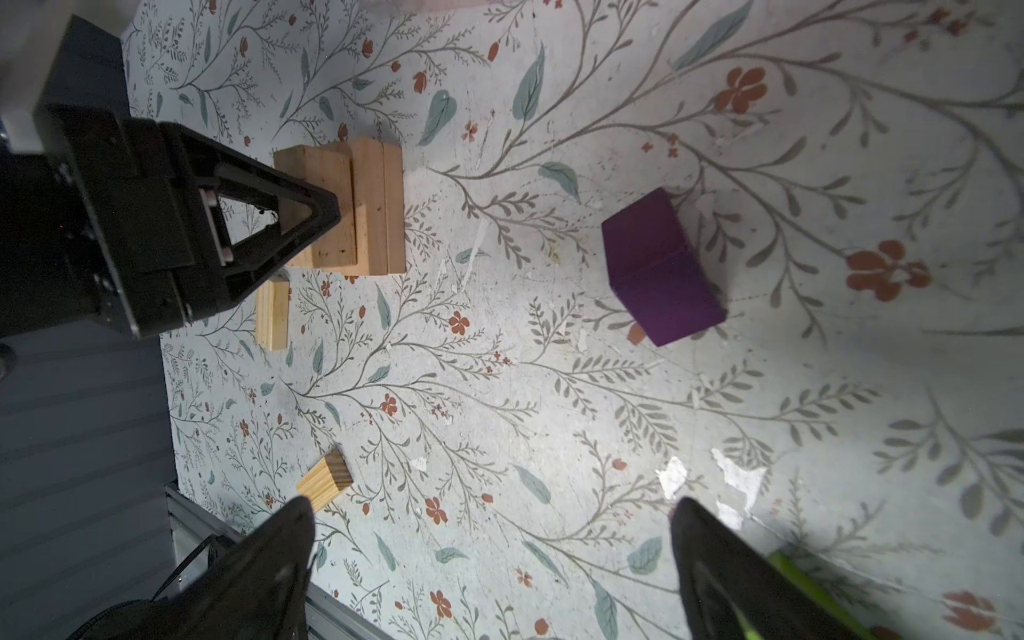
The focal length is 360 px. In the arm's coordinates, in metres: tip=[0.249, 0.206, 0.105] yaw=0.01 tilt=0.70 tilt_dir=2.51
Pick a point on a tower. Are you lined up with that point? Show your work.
Tower: pixel (382, 211)
Going straight down, the gripper lands at: (601, 410)
Error right in the picture ≈ -0.129 m
Error up in the picture ≈ 0.098 m
Picture right, in the arm's axes = (cos(yaw), sin(yaw)) = (cos(0.01), sin(0.01)) = (1.000, 0.010)
Picture up, in the arm's axes = (-sin(yaw), cos(yaw)) = (-0.010, 1.000)
Move = error right * picture right + error up * picture up = -0.129 * (1.000, 0.010) + 0.098 * (-0.010, 1.000) = (-0.130, 0.097) m
Target = tip + move = (0.249, 0.206) + (-0.130, 0.097) = (0.119, 0.303) m
Length of the move = sqrt((-0.130)^2 + 0.097^2) = 0.162 m
Lined up (within 0.02 m)? 0.162 >= 0.02, so no
